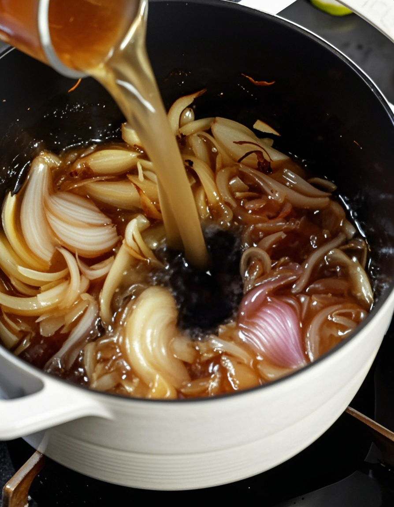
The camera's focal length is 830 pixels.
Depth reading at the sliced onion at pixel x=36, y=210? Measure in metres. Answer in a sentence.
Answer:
It's 0.449 m away.
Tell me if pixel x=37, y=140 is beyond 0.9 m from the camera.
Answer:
no
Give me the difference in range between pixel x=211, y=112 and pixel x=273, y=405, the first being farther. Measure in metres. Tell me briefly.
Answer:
0.177 m.
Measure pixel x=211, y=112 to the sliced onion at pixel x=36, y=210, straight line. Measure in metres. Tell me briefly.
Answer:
Somewhere around 0.122 m.
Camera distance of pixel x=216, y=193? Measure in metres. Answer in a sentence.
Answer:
Pixel x=216, y=193 sits about 0.460 m away.
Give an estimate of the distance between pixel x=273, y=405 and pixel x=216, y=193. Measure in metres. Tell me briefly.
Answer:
Around 0.170 m.
